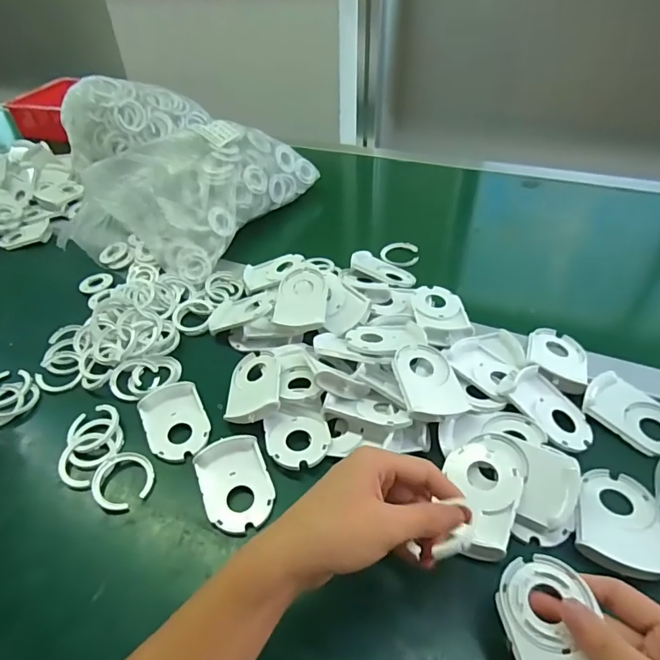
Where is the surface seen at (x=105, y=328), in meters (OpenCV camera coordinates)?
(-0.266, -0.002, 0.534)

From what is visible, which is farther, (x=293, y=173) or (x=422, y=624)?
(x=293, y=173)

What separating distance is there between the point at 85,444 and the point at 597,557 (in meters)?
0.434

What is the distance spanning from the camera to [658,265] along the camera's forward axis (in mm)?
2121

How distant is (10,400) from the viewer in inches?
18.97

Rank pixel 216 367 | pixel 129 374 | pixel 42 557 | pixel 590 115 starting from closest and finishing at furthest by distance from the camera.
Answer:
pixel 42 557 < pixel 129 374 < pixel 216 367 < pixel 590 115

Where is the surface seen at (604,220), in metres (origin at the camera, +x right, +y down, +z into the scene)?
(1.237, -0.500, 2.221)

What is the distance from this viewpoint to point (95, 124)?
76.8 centimetres

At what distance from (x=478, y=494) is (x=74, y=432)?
0.373 metres

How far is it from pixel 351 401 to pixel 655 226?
2.170 metres

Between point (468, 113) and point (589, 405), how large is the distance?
1.973 m

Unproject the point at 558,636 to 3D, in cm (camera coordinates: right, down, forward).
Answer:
(13.4, 18.0, 29.5)

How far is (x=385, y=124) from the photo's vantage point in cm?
195.2

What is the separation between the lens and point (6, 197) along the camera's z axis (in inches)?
31.05

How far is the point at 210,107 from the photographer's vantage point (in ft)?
6.955

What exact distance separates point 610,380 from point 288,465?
31.6 cm

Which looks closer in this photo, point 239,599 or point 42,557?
point 239,599

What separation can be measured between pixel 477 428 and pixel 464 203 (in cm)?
187.5

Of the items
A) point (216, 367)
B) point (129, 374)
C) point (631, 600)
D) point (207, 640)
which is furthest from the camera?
point (216, 367)

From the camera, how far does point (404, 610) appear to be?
1.111ft

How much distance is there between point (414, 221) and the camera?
2.152 m

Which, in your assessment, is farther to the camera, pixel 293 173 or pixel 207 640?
pixel 293 173

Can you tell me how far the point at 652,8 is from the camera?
1630 mm
